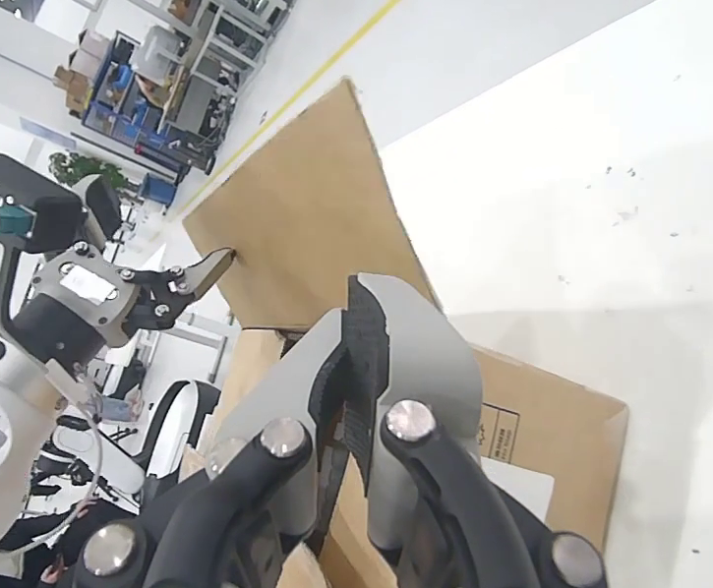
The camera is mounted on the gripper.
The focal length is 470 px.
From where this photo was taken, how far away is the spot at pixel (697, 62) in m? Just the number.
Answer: 0.33
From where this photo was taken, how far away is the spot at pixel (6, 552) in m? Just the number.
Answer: 1.96
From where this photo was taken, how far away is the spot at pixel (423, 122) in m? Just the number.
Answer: 1.89
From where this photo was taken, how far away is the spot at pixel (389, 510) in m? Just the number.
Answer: 0.09
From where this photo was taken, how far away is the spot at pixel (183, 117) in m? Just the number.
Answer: 4.95
